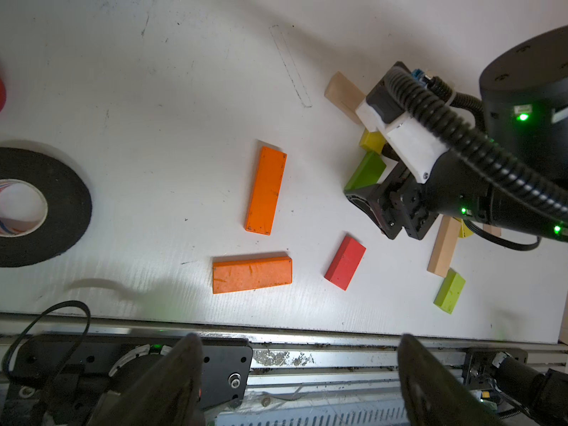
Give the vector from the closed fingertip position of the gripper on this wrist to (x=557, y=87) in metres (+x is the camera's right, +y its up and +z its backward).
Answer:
(0.124, 0.106, -0.008)

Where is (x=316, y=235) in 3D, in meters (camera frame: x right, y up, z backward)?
(0.043, -0.027, -0.299)

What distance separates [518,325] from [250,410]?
1.824 feet

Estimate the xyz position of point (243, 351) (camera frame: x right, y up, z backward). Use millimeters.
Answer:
(-43, -144, -267)

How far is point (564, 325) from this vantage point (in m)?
0.56

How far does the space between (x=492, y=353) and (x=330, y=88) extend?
0.53 metres

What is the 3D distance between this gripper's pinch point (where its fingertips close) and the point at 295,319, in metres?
0.22

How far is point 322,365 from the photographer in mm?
312

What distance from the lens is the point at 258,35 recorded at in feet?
0.85

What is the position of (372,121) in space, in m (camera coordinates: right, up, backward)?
(0.082, 0.078, -0.210)

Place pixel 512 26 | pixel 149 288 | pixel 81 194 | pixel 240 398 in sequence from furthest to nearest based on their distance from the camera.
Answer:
pixel 512 26, pixel 240 398, pixel 149 288, pixel 81 194

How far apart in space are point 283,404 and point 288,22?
426 millimetres

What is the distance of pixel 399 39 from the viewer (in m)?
0.32

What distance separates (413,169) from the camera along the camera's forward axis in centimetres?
20.4

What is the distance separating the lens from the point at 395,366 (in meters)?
0.36

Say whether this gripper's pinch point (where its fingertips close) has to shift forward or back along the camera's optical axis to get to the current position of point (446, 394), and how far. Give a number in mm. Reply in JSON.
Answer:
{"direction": "back", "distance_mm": 33}

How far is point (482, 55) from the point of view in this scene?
371 millimetres

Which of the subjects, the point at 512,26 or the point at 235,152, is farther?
the point at 512,26

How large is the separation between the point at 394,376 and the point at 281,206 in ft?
1.01

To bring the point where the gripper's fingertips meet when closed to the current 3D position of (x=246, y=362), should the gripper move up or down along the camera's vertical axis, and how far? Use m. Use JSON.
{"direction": "down", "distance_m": 0.105}

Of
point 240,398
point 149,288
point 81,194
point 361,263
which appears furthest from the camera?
point 361,263

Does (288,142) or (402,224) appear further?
(288,142)

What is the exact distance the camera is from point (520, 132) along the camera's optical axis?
12.2 cm

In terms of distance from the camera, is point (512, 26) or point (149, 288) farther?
point (512, 26)

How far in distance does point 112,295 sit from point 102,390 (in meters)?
0.07

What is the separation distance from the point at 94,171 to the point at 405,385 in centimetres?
27.3

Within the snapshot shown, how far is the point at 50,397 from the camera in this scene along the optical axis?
0.682 feet
